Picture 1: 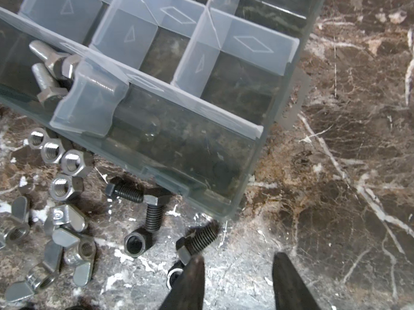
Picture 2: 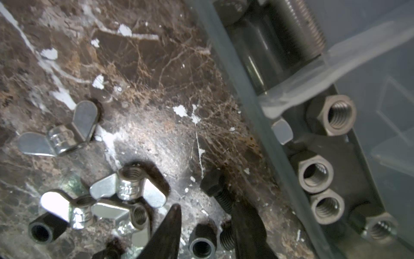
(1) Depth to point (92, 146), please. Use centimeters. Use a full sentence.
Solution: The photo places point (92, 146) at a depth of 11.6 cm.
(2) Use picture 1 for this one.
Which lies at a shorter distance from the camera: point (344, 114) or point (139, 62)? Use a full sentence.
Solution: Between point (344, 114) and point (139, 62), the one closer to the camera is point (344, 114).
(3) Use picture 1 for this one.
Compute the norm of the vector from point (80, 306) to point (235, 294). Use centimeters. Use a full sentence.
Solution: Taking depth into account, point (80, 306) and point (235, 294) are 14.6 cm apart.
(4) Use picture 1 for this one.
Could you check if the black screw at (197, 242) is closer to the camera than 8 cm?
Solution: Nope
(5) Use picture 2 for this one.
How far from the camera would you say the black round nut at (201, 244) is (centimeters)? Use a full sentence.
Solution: The depth at the black round nut at (201, 244) is 11.9 cm.
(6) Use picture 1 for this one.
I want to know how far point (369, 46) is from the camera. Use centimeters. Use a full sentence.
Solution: The distance from the camera to point (369, 46) is 17.2 cm.
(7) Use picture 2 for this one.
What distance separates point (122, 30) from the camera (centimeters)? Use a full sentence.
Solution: The camera sees point (122, 30) at a depth of 10.1 cm.
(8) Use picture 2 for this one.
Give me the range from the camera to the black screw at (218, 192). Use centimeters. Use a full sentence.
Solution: Measured from the camera, the black screw at (218, 192) is 10.5 cm away.
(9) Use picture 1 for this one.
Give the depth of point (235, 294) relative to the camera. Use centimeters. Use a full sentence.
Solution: The distance from the camera to point (235, 294) is 18.4 cm.
